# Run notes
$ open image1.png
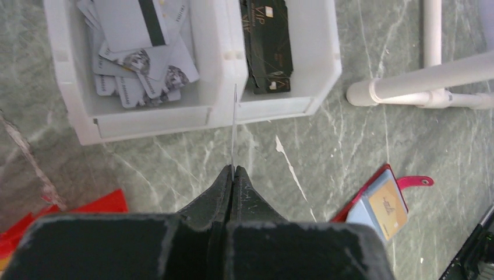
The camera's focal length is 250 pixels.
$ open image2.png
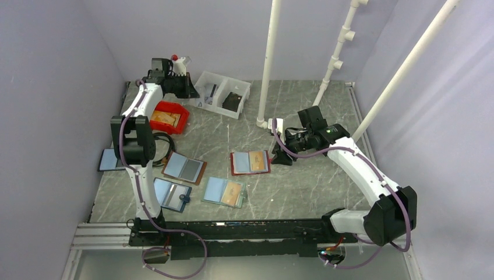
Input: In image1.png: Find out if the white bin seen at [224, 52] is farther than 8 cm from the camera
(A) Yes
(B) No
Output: (A)
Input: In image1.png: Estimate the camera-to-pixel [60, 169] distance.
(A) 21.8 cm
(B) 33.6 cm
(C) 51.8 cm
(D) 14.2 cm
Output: (A)
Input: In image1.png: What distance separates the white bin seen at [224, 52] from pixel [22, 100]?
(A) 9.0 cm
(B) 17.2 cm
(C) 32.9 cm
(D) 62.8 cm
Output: (B)
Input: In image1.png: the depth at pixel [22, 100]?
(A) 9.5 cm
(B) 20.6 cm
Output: (B)
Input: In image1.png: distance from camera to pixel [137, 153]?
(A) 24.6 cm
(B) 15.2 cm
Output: (A)
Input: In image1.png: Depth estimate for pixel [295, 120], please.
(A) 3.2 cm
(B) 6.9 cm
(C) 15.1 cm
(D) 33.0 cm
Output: (D)
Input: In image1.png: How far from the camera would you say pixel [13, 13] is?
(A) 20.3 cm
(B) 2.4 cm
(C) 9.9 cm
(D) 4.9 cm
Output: (A)
